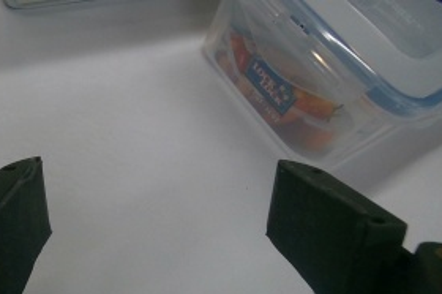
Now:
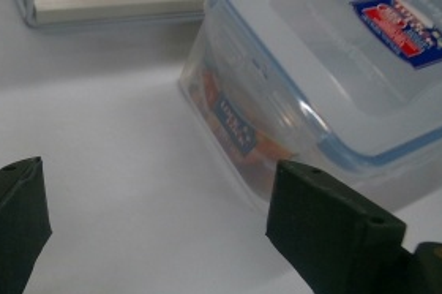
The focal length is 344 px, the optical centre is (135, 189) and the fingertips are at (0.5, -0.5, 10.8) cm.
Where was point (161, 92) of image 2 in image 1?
[184, 61]
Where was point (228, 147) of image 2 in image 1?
[262, 109]
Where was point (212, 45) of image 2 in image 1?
[242, 5]
